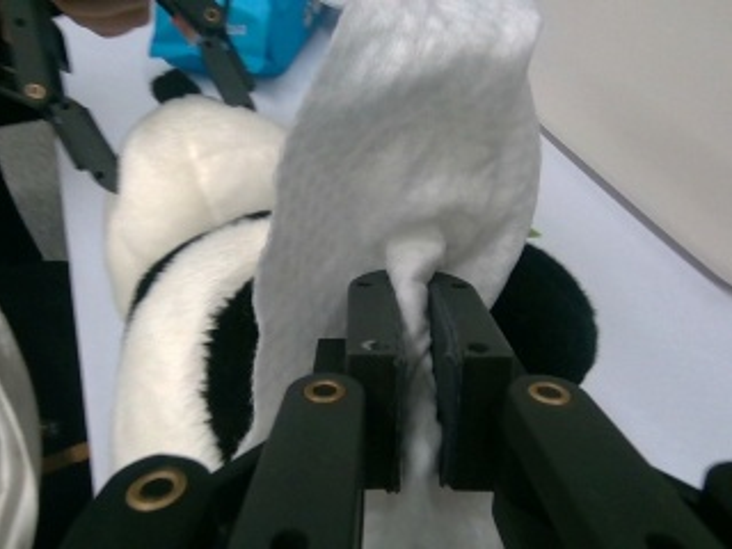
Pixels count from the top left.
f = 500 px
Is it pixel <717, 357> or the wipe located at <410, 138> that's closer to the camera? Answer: the wipe located at <410, 138>
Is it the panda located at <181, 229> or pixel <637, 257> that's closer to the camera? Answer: the panda located at <181, 229>
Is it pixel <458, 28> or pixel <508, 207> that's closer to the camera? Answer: pixel <458, 28>
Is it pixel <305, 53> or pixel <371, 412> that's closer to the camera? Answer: pixel <371, 412>
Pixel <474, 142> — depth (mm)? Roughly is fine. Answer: 97 mm
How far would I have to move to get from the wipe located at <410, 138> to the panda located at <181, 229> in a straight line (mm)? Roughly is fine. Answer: 110 mm
